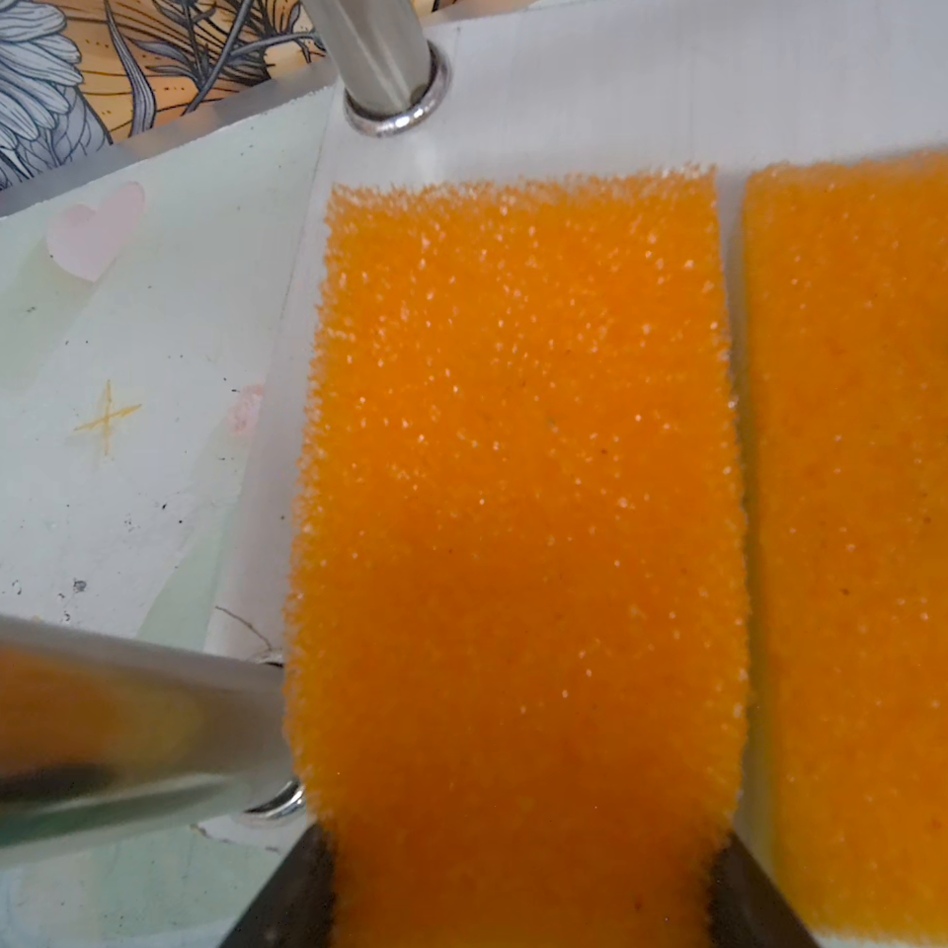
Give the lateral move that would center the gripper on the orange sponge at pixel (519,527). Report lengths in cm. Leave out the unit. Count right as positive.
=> 0.1
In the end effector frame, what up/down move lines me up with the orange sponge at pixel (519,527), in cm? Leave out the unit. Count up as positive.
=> 3.8
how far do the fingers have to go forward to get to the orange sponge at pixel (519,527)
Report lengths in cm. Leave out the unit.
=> 2.5
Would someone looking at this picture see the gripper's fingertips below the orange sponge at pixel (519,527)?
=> yes
